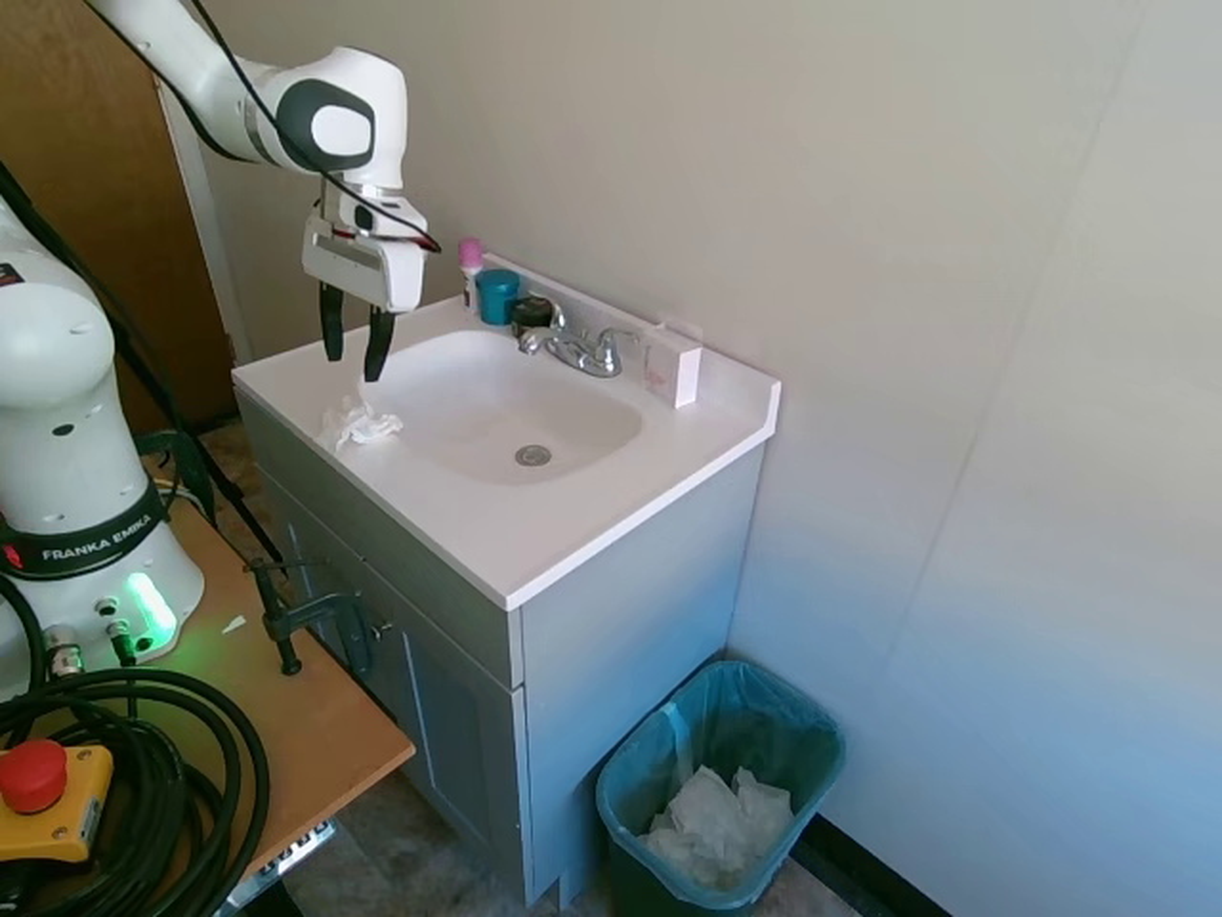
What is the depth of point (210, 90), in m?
0.734
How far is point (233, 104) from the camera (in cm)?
72.4
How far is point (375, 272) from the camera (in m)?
0.826
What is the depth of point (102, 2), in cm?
61.8
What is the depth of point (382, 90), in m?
0.780
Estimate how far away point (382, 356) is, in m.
0.885
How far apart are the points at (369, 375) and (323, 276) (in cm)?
13.4
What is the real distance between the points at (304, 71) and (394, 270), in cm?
20.0
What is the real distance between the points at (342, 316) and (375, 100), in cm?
26.3
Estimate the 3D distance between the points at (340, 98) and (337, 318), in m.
0.278
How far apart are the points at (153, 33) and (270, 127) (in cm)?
11.7
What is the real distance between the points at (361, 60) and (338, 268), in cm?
22.4
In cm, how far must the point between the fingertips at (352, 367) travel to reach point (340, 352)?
4.1
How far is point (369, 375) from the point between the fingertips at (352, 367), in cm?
4.9
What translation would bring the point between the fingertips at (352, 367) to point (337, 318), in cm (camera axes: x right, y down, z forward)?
-2.0, -6.2, 0.4
